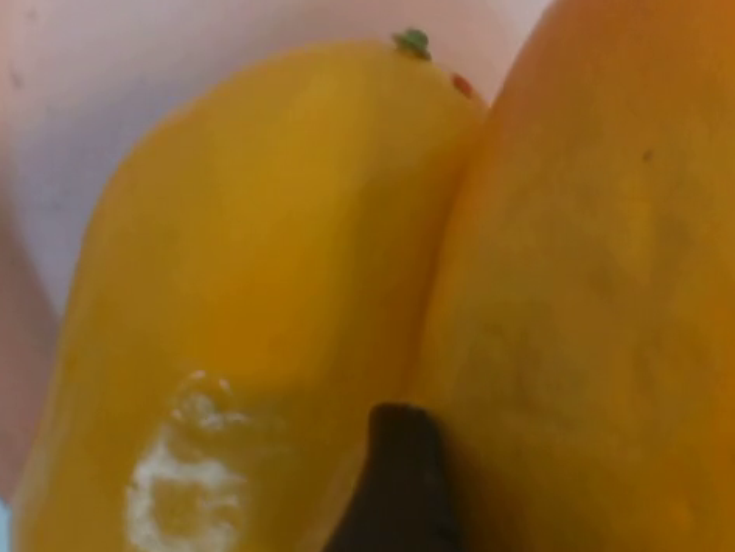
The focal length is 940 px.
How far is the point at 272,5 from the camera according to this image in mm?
183

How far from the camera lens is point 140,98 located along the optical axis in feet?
0.625

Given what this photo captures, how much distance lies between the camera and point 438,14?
17.9 cm

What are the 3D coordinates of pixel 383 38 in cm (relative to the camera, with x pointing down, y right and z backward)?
(-4.5, 0.3, -18.1)

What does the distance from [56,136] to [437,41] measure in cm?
8.1

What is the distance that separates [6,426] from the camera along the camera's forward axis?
0.199 m

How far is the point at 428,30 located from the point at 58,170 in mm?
82

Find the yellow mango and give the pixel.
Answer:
[252,316]

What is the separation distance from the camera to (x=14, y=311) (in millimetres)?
200

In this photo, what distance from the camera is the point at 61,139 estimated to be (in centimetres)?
19.5

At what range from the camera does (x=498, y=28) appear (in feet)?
0.587

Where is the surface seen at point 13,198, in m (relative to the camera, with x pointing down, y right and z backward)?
(-0.016, -0.075, -0.197)

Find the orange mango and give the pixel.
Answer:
(627, 286)

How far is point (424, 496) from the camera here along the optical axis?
88mm
